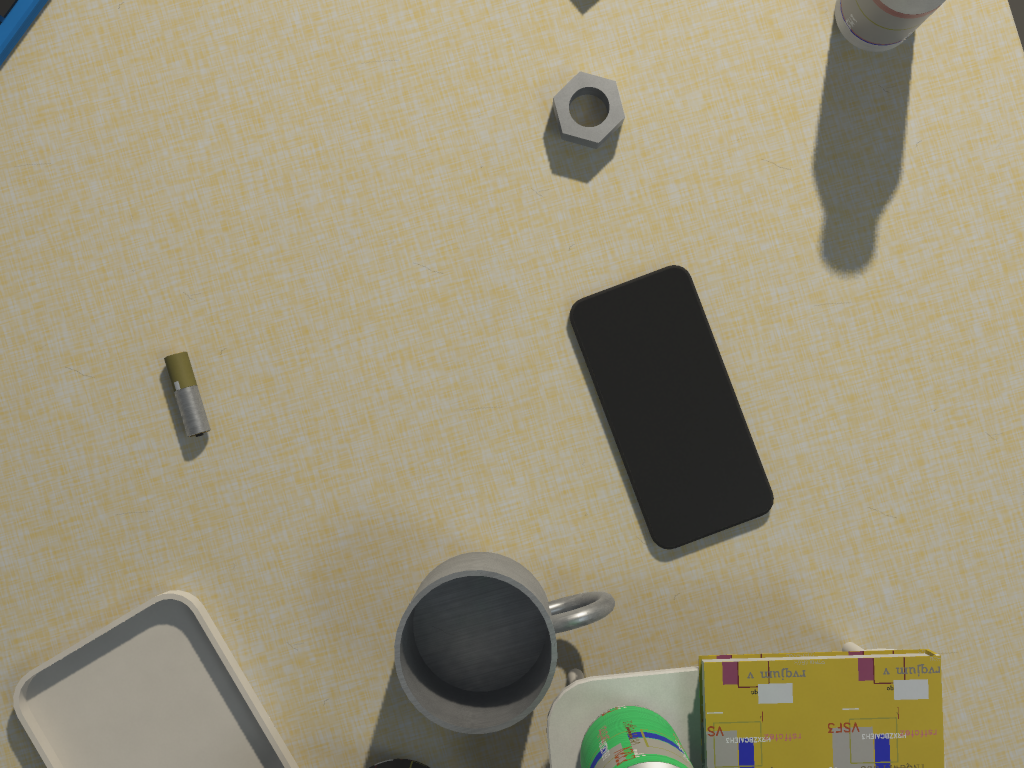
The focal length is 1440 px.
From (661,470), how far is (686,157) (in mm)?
191

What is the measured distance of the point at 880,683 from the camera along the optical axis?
73.9cm

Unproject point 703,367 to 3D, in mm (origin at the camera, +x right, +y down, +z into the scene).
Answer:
(115, -10, 866)

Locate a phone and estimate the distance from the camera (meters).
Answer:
(671,407), 0.865 meters

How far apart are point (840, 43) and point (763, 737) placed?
0.42 metres

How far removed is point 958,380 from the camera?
2.867 ft

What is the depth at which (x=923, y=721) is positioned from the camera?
0.74 meters

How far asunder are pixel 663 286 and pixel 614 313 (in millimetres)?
34

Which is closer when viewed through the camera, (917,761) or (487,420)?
(917,761)

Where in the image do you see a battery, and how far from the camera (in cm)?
(187, 394), 86.0 cm

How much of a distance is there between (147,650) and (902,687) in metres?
0.44

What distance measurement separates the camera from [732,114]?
2.881ft

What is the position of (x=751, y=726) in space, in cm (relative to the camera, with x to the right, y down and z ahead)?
(12.3, 17.6, 73.9)

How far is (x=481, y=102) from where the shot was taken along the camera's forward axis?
2.881 feet

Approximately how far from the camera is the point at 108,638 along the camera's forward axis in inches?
34.14

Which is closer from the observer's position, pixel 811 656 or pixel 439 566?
pixel 811 656

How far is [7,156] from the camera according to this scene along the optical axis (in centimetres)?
87.8

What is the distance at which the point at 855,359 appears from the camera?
87.4 cm
